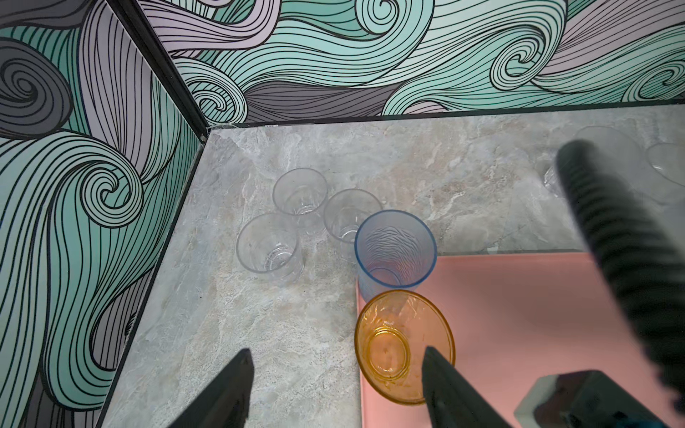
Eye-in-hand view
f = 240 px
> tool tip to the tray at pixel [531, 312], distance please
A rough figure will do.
Approx. 37cm.
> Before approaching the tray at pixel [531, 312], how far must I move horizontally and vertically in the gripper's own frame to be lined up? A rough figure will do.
27cm right, then 17cm down.
